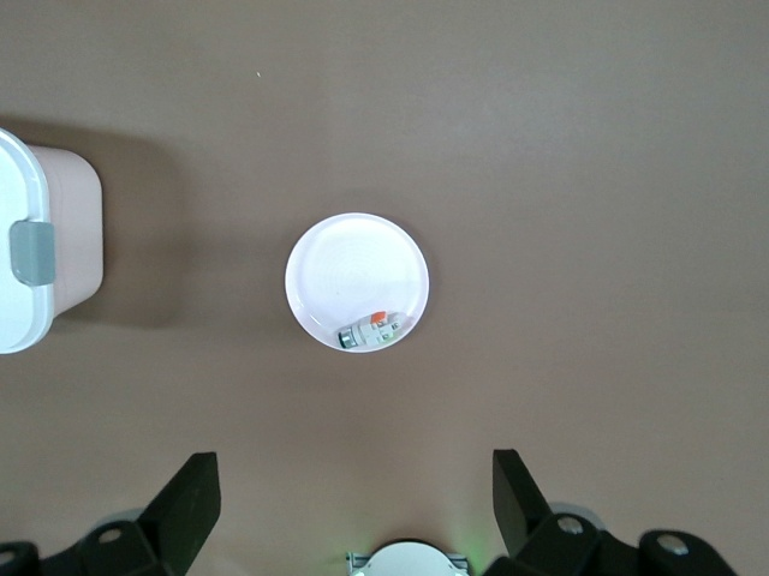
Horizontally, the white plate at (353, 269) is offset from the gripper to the left.
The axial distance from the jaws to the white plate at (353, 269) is 45 centimeters.
